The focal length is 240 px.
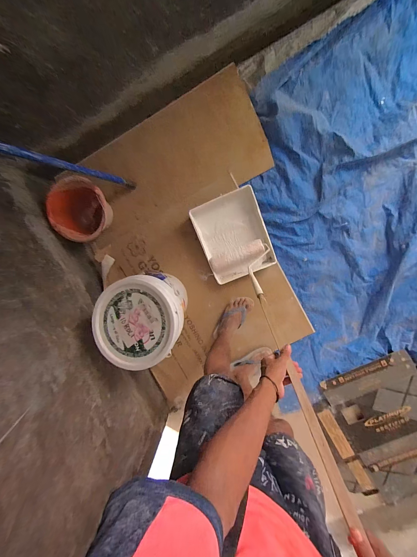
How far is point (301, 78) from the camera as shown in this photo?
96.5 centimetres

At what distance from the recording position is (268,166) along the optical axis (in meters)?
1.020

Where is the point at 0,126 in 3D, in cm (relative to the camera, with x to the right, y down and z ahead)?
(-64.2, -46.8, 72.8)

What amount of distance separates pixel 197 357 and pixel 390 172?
119.3 cm

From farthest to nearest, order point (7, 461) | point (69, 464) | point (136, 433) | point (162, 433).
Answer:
1. point (162, 433)
2. point (136, 433)
3. point (69, 464)
4. point (7, 461)

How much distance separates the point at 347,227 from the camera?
1.015 meters

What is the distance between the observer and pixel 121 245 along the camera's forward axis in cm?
110.3

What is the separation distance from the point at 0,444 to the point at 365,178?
4.820 feet

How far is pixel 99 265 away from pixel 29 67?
73.6 cm

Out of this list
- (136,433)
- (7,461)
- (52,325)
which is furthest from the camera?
(136,433)

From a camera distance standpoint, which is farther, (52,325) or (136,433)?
(136,433)

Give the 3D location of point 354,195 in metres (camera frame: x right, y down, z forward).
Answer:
(0.625, -0.353, 1.009)

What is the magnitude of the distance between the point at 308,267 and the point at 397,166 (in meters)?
0.540

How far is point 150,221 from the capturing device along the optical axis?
42.36 inches

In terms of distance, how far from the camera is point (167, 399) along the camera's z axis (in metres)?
1.254

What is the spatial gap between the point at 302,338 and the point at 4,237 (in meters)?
1.246

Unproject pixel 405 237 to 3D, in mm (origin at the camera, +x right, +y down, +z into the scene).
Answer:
(787, -164, 942)

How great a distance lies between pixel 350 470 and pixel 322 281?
1.006 m

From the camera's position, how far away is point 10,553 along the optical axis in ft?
1.585

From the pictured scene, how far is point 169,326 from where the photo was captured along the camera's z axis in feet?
2.495

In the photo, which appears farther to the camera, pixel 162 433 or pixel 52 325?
pixel 162 433

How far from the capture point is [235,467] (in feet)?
1.111

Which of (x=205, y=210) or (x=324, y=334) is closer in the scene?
(x=205, y=210)
